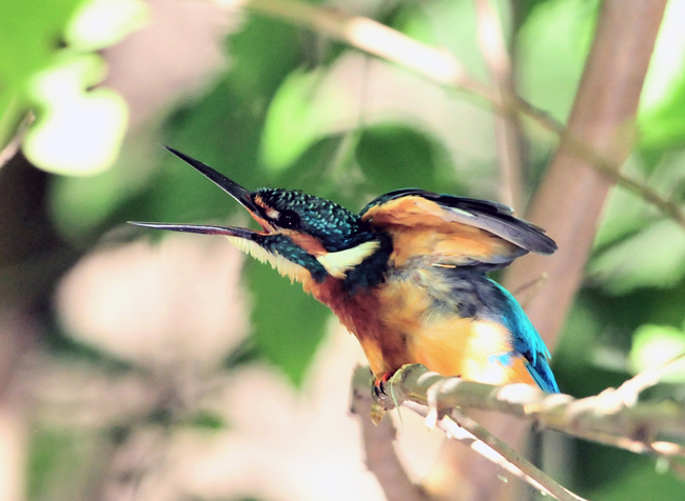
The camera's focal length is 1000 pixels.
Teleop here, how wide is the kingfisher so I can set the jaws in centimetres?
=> approximately 6.3 centimetres
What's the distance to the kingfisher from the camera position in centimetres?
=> approximately 33.7 centimetres
